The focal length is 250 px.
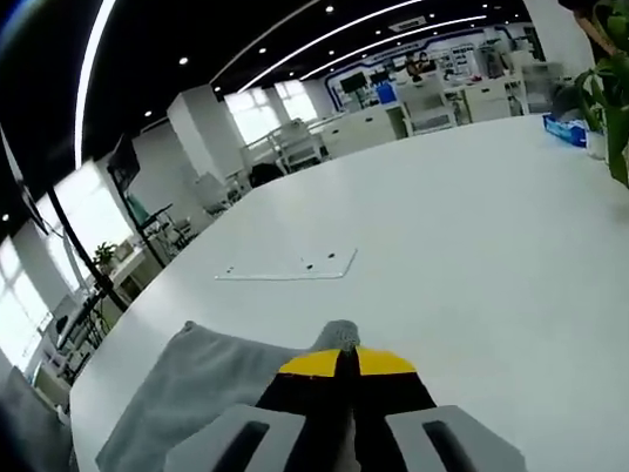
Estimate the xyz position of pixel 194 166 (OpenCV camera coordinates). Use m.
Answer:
(-2.344, -1.333, 4.292)

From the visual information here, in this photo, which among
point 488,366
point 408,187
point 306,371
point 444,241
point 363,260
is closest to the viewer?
point 306,371

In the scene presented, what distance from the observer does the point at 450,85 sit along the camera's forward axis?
6.073 feet

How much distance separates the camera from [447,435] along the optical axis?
0.042 meters

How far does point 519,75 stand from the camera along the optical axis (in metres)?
1.279

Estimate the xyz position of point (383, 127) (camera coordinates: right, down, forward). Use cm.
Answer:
(66.5, -109.2, 226.2)

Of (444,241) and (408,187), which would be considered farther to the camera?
(408,187)

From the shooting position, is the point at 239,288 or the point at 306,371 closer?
the point at 306,371

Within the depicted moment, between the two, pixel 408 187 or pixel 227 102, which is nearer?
pixel 408 187

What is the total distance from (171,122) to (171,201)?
1562 mm

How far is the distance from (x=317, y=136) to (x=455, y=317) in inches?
110.64

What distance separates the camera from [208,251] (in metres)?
0.659

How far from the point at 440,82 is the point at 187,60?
347.1cm

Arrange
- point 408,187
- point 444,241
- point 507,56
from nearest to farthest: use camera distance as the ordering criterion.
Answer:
point 444,241, point 408,187, point 507,56

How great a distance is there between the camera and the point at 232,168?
171.13 inches

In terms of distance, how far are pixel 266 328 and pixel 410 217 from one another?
24.1cm

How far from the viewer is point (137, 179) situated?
150.47 inches

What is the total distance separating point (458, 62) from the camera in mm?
4344

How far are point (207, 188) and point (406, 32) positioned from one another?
19.849ft

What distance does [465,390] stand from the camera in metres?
0.121

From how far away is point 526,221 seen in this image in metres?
0.207

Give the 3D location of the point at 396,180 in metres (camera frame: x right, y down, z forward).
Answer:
(0.159, -0.111, 0.466)

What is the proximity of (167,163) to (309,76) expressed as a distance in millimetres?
4461
